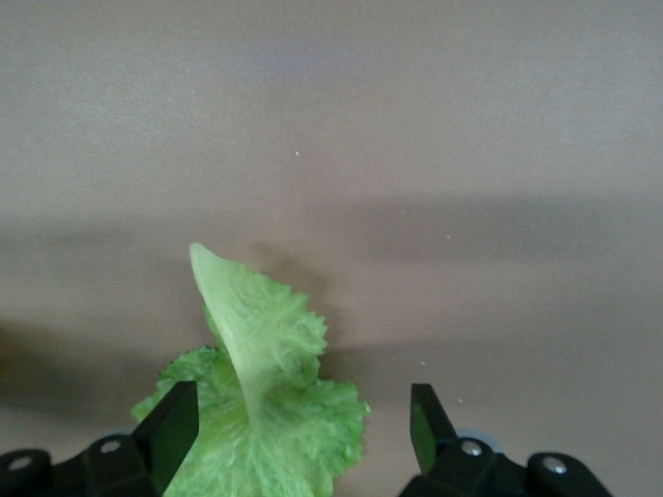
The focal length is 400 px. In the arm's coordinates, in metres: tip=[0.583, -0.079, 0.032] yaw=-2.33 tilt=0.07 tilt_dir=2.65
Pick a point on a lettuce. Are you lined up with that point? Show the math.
Lettuce: at (259, 352)
Going straight down, the gripper lands at: (309, 375)
Offset right in the image ≈ -0.020 m
Offset up in the image ≈ 0.018 m
Image right, in the arm's axes = (cos(yaw), sin(yaw)) = (cos(-2.33), sin(-2.33)) = (-0.688, -0.725)
Image up, in the arm's axes = (-sin(yaw), cos(yaw)) = (0.725, -0.688)
Move = offset right * image right + offset up * image up = -0.020 * (-0.688, -0.725) + 0.018 * (0.725, -0.688) = (0.027, 0.002) m
Goal = tip + move = (0.583, -0.079) + (0.027, 0.002) = (0.610, -0.077) m
Distance to move = sqrt(0.027^2 + 0.002^2) = 0.027 m
Lined up (within 0.02 m)? 0.027 >= 0.02, so no
